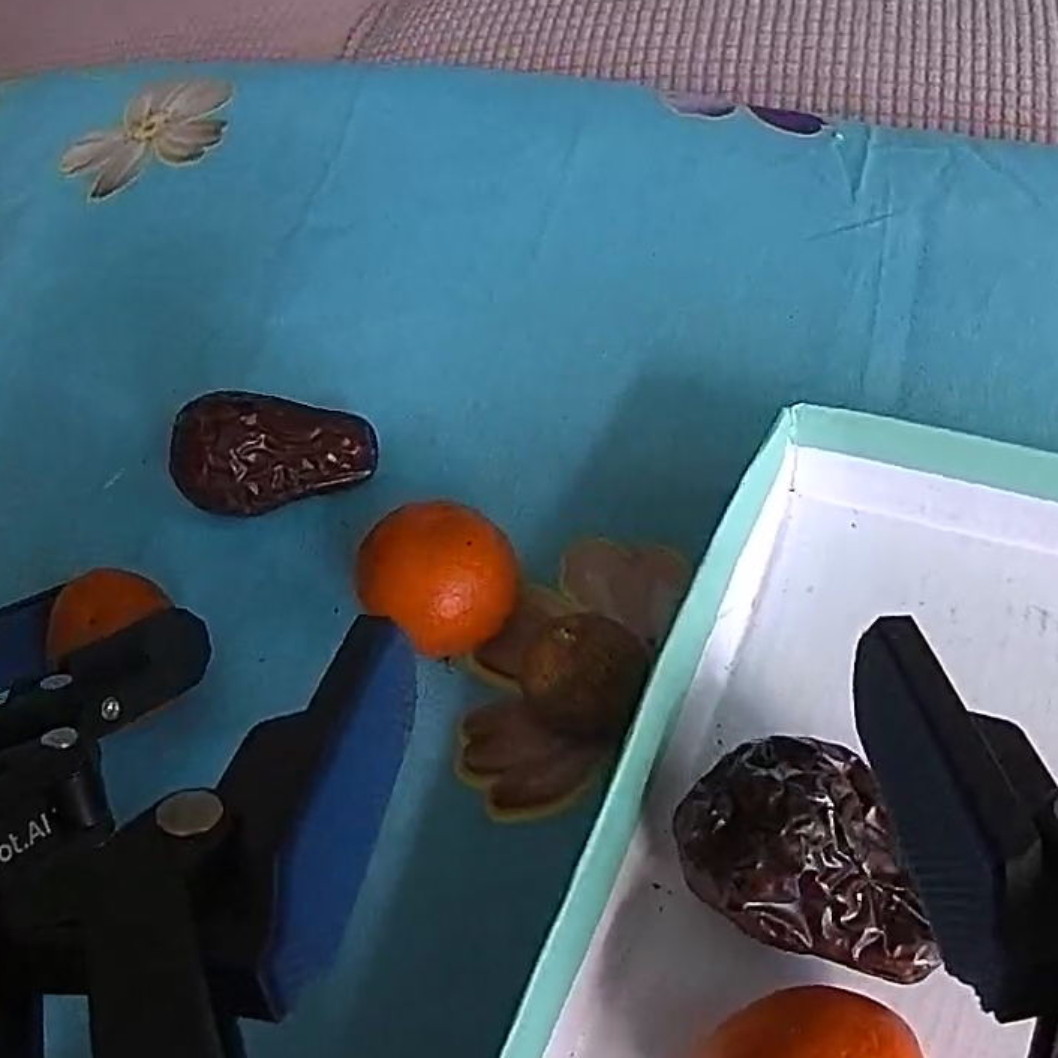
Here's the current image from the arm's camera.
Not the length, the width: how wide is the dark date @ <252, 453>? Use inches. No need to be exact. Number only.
1
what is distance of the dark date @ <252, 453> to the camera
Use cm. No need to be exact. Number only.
22
